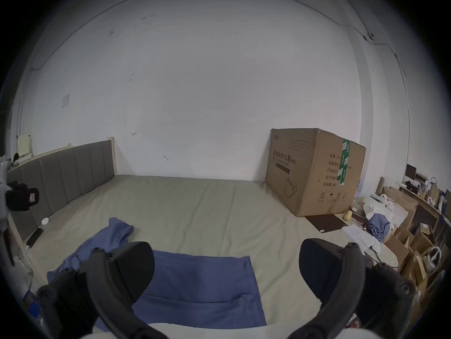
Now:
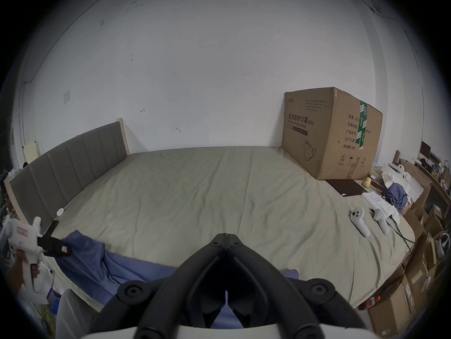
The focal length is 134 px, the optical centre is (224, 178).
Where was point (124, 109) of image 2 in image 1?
[117, 128]
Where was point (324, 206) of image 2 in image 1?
[300, 244]
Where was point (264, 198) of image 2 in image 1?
[242, 236]
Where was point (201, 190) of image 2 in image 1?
[183, 224]
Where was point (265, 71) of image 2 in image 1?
[254, 108]
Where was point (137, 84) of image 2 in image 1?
[133, 106]
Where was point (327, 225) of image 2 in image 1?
hidden
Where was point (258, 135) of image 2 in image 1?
[243, 169]
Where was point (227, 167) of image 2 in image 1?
[210, 202]
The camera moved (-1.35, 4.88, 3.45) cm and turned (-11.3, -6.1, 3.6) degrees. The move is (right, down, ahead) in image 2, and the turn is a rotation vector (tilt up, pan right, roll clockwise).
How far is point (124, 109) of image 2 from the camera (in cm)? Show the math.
Match in image 1: (117, 128)
Lens distortion: too large to triangulate
Depth ≈ 94.2 cm
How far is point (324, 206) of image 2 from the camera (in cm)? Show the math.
Match in image 1: (300, 244)
Lens distortion: too large to triangulate
Depth ≈ 43.6 cm
